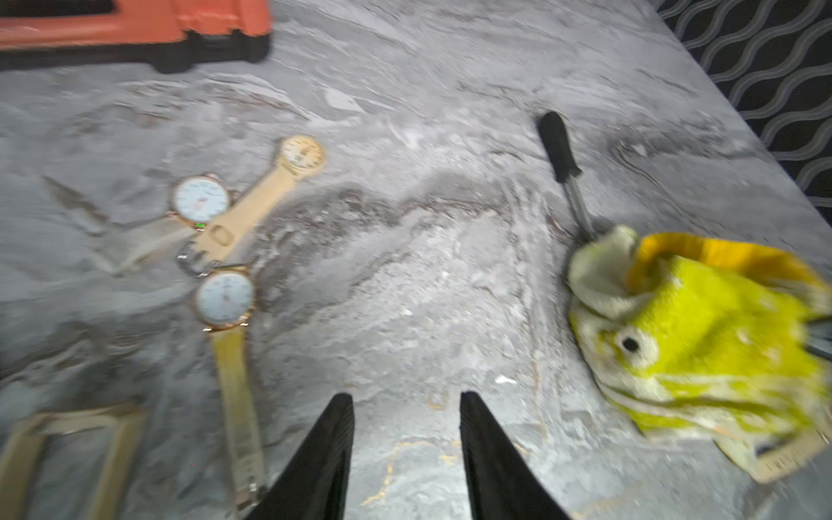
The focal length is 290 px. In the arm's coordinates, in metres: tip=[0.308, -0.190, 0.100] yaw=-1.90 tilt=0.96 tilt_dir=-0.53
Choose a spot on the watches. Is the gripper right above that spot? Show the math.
Watches: pixel (225, 297)
Spot straight below the gripper: (370, 406)
Offset right in the image ≈ -0.088 m
Offset up in the image ≈ 0.054 m
Image right, in the arm's axes = (cos(yaw), sin(yaw)) = (cos(-1.90), sin(-1.90)) = (-0.323, -0.946)
Image up, in the arm's axes = (-sin(yaw), cos(yaw)) = (0.946, -0.323)
Move = offset right * image right + offset up * image up = -0.088 * (-0.323, -0.946) + 0.054 * (0.946, -0.323) = (0.080, 0.066) m
Target = tip + move = (0.308, -0.190) + (0.080, 0.066) = (0.388, -0.124) m
Distance to move = sqrt(0.080^2 + 0.066^2) = 0.104 m
Lined up (within 0.02 m)? 0.104 >= 0.02, so no
